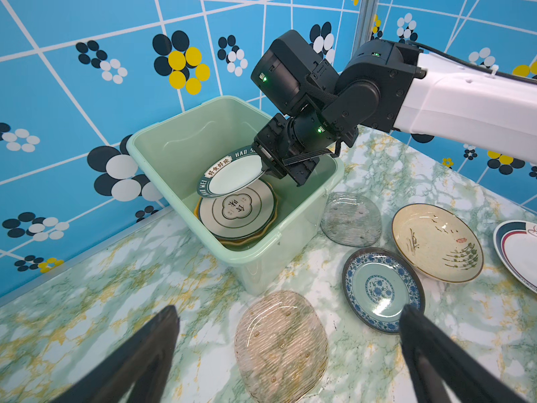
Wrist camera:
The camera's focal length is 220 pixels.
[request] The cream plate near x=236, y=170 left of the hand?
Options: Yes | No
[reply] Yes
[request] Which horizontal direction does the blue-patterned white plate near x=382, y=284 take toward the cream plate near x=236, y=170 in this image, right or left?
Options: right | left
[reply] left
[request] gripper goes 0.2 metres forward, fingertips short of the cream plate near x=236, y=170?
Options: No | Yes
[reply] Yes
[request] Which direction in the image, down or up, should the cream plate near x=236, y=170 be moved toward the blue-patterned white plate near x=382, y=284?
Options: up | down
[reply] down
